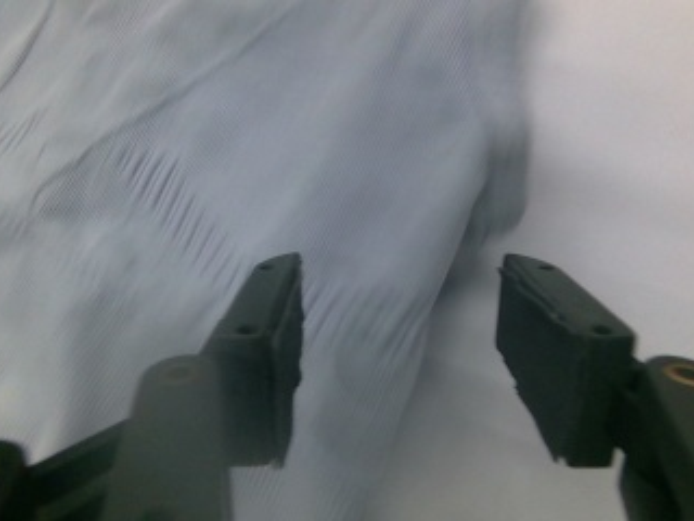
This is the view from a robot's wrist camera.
Okay, how far behind the spot at [363, 281] does the spot at [645, 113] sit?
[A] 1.2cm [B] 5.1cm [C] 2.5cm [D] 10.4cm
[C] 2.5cm
Okay, how far behind the spot at [577, 459] does the spot at [150, 207] sit?
[A] 5.1cm [B] 3.3cm [C] 11.7cm [D] 7.7cm
[C] 11.7cm
Okay, how far behind the spot at [361, 322] does the spot at [682, 68] sit?
[A] 4.5cm [B] 7.2cm
[A] 4.5cm
